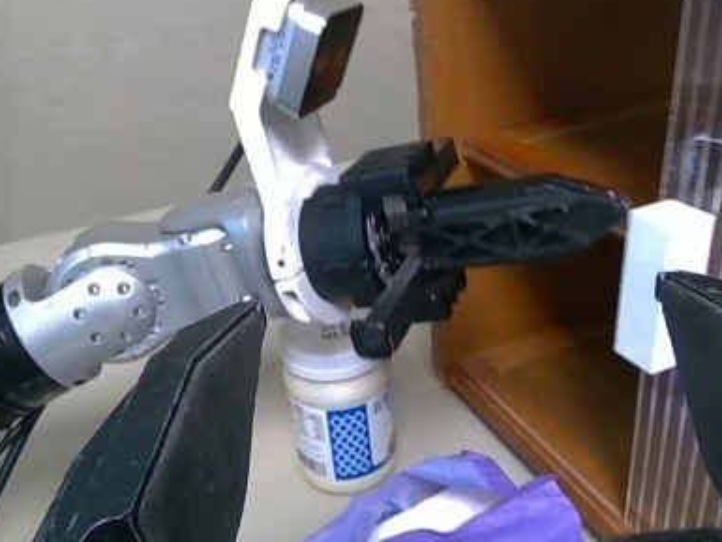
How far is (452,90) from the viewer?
0.40 metres

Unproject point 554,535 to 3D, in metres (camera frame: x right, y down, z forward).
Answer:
(0.072, 0.098, 0.270)

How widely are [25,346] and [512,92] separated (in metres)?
0.29

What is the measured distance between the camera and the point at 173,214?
306mm

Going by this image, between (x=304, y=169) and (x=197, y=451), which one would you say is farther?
(x=304, y=169)

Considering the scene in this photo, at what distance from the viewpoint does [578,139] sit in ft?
1.36

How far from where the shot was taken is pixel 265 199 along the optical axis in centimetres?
28.7

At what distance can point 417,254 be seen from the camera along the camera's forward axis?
27.0 centimetres

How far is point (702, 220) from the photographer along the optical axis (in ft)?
0.81

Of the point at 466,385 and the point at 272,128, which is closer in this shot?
the point at 272,128

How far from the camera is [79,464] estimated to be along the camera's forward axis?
0.07 metres

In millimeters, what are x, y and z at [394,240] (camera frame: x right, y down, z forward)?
(13, -11, 274)

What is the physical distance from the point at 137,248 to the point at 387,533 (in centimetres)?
15.0

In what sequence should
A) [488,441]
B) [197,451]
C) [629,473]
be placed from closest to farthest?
[197,451], [629,473], [488,441]

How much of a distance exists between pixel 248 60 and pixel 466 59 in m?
0.17

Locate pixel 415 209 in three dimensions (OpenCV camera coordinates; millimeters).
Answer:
(20, -23, 269)

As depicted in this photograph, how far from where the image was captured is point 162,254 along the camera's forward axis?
29.4cm

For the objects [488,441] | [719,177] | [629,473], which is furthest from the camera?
[488,441]

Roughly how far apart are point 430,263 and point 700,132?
10.6cm

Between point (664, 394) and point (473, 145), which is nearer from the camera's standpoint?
point (664, 394)

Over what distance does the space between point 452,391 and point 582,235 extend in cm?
26.1

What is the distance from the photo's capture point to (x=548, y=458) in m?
0.39

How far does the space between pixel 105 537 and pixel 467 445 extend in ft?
1.27
